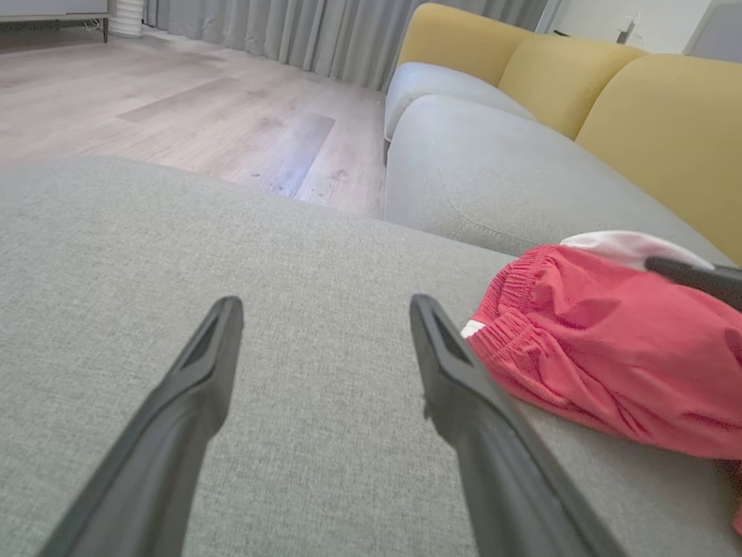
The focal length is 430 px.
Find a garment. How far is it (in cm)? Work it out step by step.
Location: (608, 344)
Endpoints: (653, 444), (736, 311)
Span in pixels = √((736 − 653)² + (444 − 311)²) = 157 px
Real span ≈ 7.4 cm
Depth = focal length × real span ÷ span in pixels = 430 × 7.4 ÷ 157 = 20.3 cm
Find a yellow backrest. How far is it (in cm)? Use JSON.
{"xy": [721, 132], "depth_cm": 87.0}
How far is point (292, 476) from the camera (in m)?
0.169
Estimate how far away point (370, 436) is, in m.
0.191
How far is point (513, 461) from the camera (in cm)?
6.3
